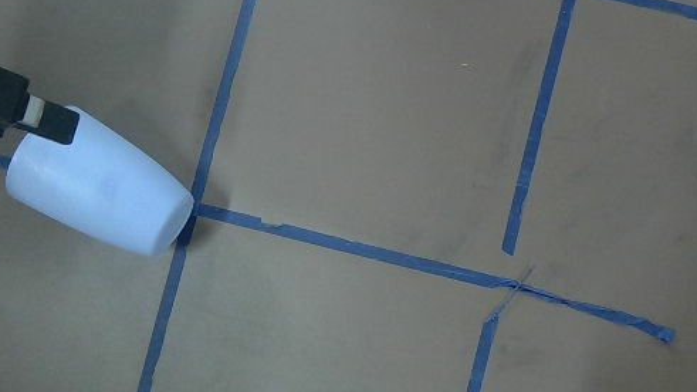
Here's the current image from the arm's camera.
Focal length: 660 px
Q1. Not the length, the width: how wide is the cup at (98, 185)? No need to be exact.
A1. 7cm

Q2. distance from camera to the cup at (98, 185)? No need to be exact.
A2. 45cm

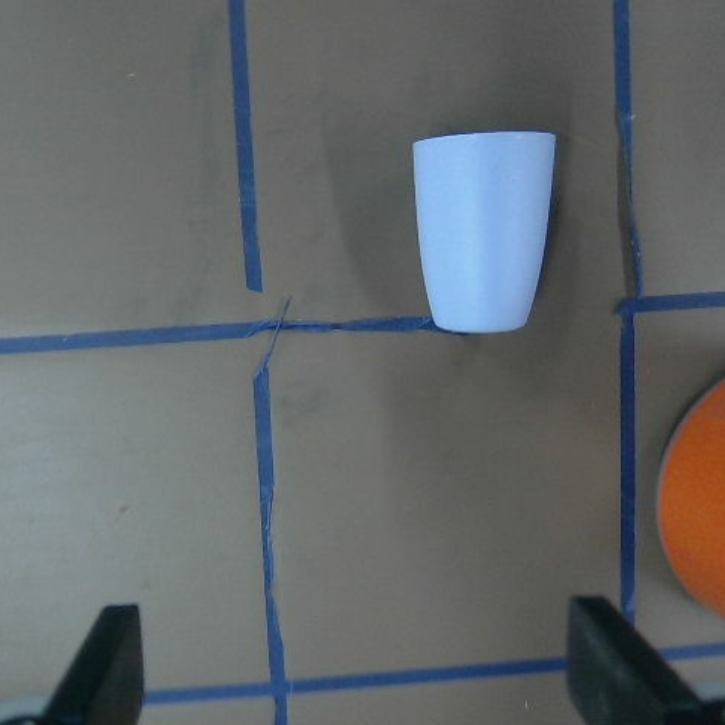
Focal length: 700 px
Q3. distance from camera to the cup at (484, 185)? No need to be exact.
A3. 37cm

